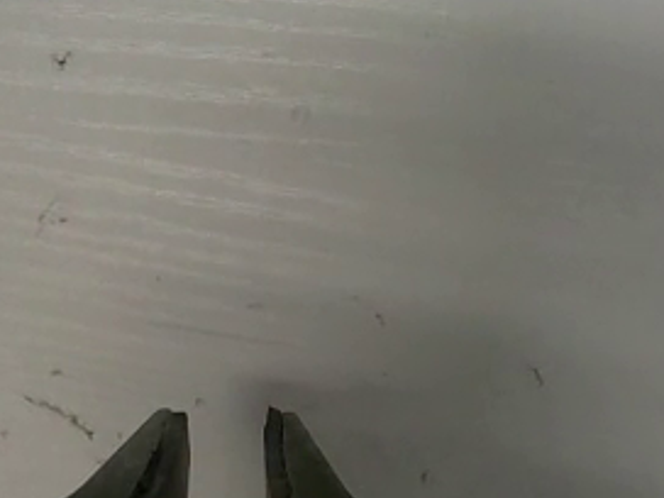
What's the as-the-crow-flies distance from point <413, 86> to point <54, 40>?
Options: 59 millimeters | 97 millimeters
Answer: 59 millimeters
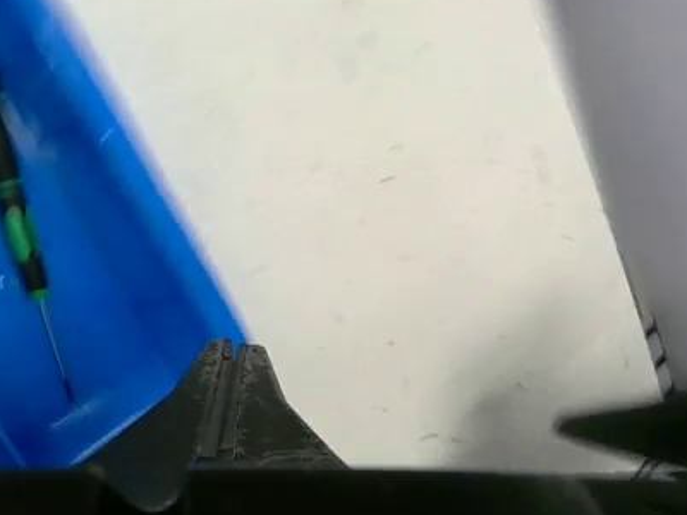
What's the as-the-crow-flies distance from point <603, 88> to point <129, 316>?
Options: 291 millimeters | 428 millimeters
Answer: 428 millimeters
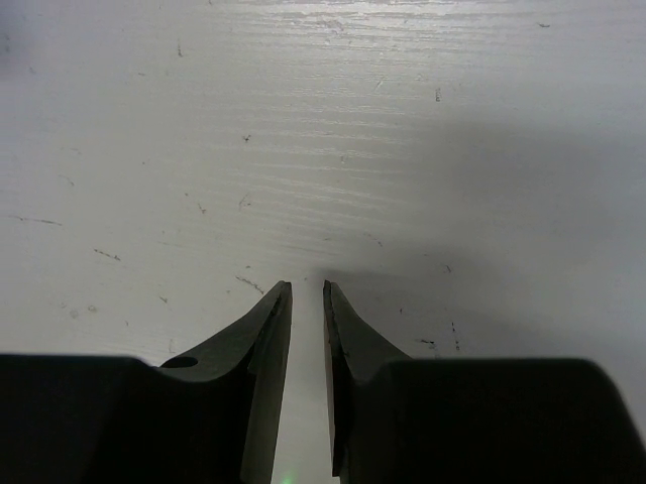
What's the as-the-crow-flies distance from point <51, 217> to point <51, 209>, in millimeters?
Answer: 5 millimeters.
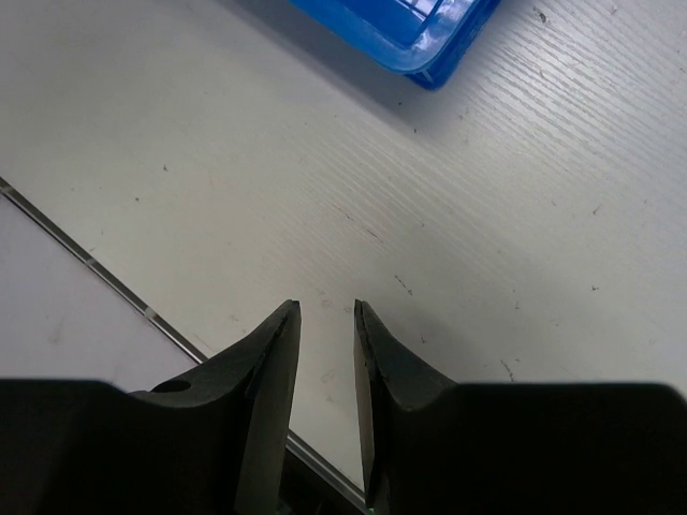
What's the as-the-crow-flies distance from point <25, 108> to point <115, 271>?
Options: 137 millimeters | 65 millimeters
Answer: 137 millimeters
